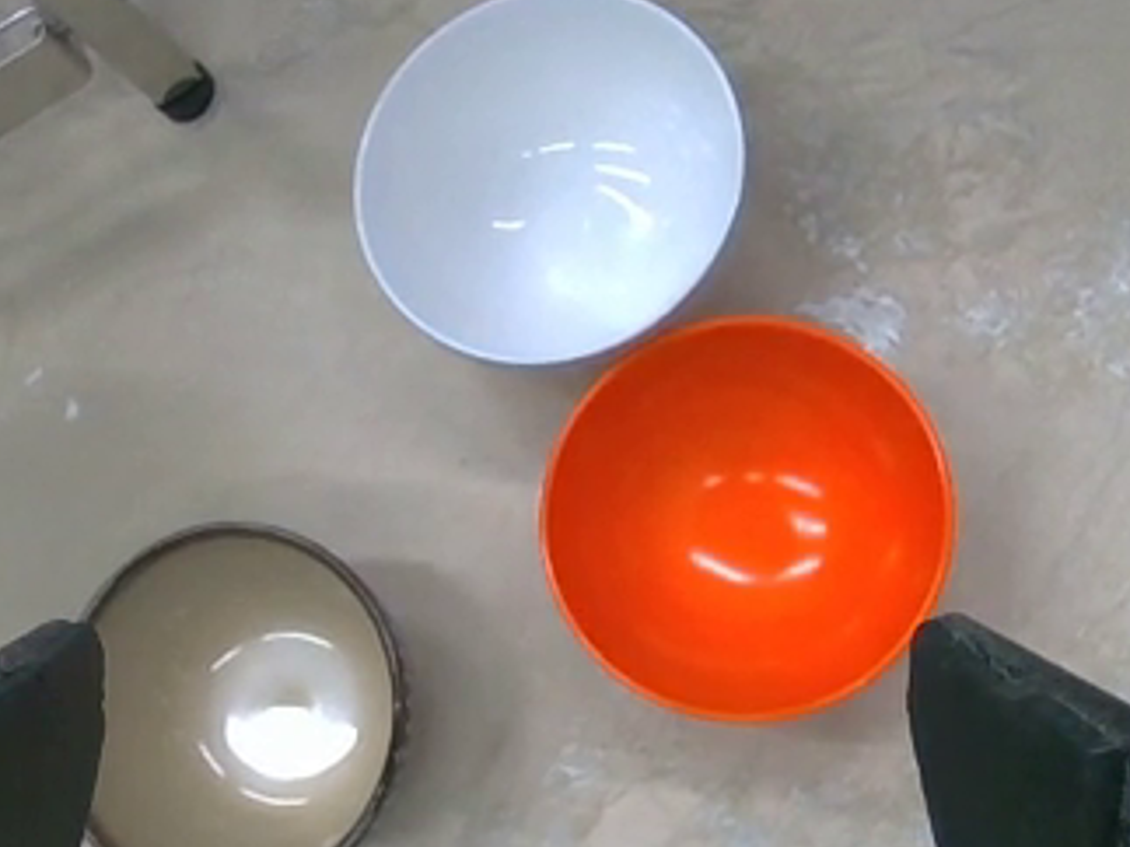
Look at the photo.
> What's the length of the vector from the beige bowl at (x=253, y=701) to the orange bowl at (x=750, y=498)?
17.6 cm
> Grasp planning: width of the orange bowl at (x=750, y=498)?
11.3 cm
